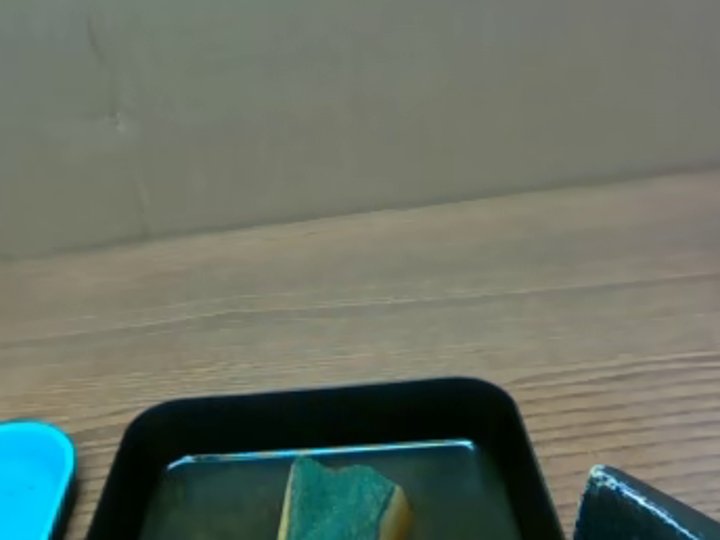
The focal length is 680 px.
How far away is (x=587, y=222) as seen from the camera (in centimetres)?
57.0

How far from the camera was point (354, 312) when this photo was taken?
484 millimetres

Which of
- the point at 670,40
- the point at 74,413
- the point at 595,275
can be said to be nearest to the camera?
the point at 74,413

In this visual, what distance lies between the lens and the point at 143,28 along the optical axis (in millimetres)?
538

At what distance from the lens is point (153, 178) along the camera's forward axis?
60.5 centimetres

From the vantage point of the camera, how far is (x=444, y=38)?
0.56m

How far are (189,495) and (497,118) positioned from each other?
41.3 cm

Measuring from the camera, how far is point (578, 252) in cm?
53.0

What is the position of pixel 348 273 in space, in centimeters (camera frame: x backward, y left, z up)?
(-53.6, 1.1, -0.2)

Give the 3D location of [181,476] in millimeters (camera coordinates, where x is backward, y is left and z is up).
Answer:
(-347, 94, -108)

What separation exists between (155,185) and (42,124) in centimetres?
11.5

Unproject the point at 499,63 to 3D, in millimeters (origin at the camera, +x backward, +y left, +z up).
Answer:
(-580, -112, 170)

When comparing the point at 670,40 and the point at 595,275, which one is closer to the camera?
the point at 595,275

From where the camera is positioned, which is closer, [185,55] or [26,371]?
[26,371]

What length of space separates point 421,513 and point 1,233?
506 mm

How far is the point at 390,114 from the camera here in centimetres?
59.3

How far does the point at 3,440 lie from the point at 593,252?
42.1cm

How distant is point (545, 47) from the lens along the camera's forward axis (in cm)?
57.6

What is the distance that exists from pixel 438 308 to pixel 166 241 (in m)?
0.28

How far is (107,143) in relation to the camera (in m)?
0.58

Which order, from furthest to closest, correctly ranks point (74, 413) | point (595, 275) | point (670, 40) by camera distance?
1. point (670, 40)
2. point (595, 275)
3. point (74, 413)

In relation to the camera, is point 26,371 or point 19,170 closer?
point 26,371

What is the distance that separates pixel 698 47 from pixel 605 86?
0.237 ft
